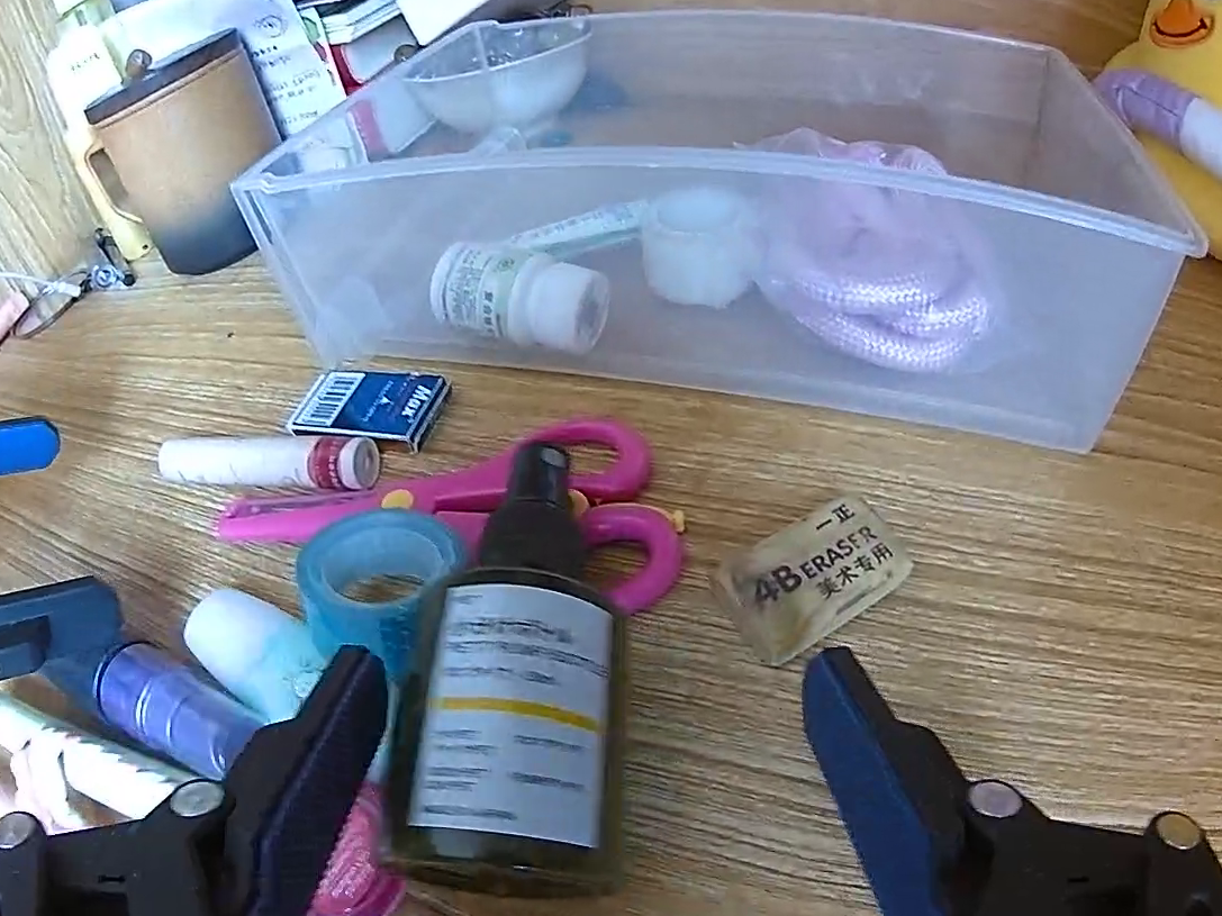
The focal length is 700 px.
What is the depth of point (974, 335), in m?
0.14
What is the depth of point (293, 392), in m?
0.23
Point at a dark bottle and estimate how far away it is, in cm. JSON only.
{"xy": [517, 695], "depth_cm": 10.1}
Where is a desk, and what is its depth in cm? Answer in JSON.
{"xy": [1111, 751], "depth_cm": 10.8}
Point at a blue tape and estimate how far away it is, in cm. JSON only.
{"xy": [377, 582], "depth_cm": 15.4}
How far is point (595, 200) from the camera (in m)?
0.15
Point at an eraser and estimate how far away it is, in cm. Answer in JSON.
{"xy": [813, 577], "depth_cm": 13.9}
